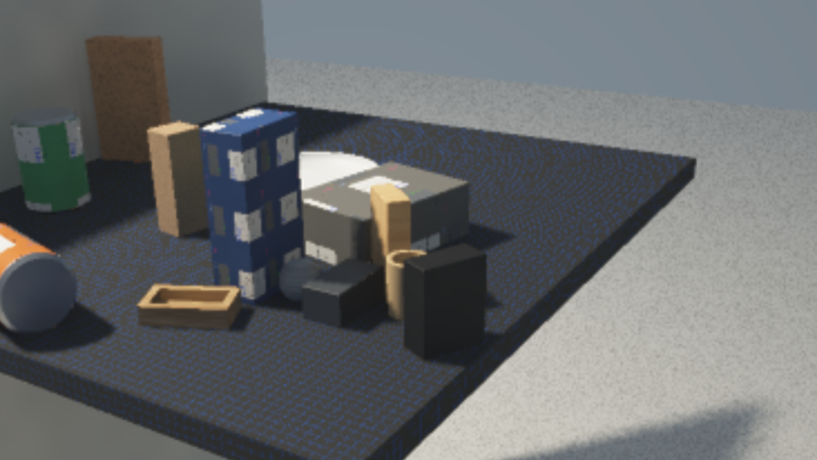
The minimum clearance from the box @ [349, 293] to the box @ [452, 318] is 6.4cm.
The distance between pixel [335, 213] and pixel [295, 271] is 9.8cm.
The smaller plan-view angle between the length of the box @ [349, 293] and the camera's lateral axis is 60 deg.
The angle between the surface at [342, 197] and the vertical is 90 deg.
